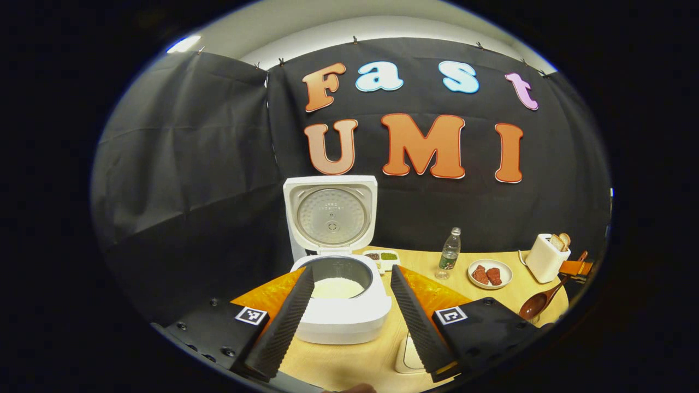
Of the spot at pixel (221, 229) and the spot at pixel (311, 183), the shallower in depth is the spot at pixel (311, 183).
Between the spot at pixel (277, 124) and the spot at pixel (283, 264), the distance is 114.9 cm.
Given the spot at pixel (283, 264) and the spot at pixel (277, 124), the farther one from the lens is the spot at pixel (283, 264).
Seen from the camera, the spot at pixel (466, 243) lies at a depth of 65.9 cm.
Taking depth into account, the spot at pixel (369, 283) and the spot at pixel (466, 243) are 56.9 cm apart.
Of the spot at pixel (369, 283) and the spot at pixel (291, 250), the more remote from the camera is the spot at pixel (291, 250).
